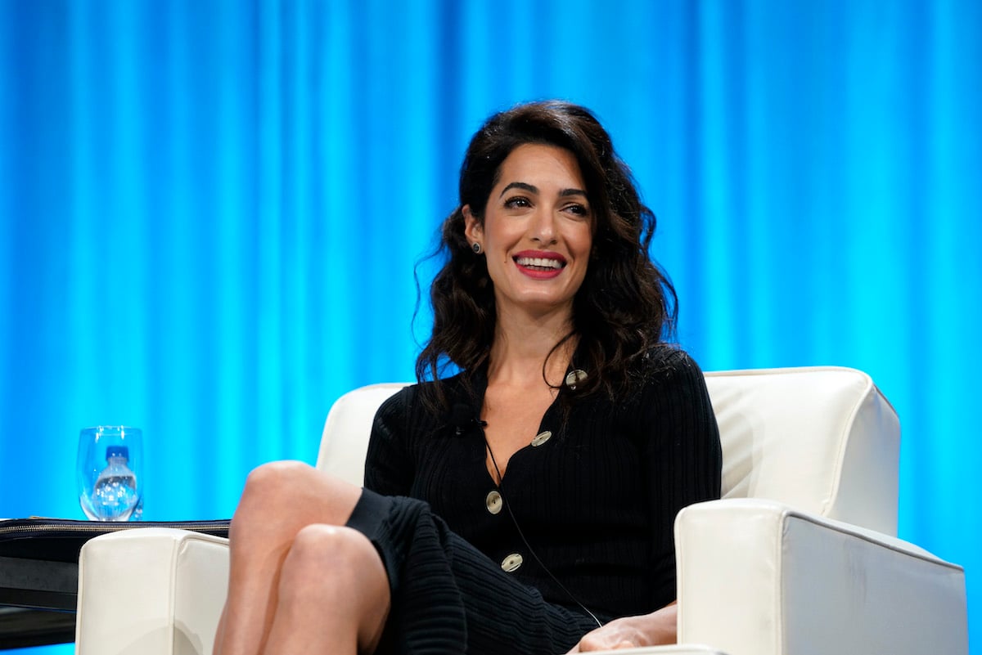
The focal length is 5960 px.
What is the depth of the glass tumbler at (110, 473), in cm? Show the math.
Opposite edges: (110, 426), (110, 521)
Physical size ≈ 10.9 cm
Size in the image = 521 - 426 = 95 px
Distance from the camera = focal length · physical size / size in the image = 5960 · 10.9 / 95 = 683.8 cm
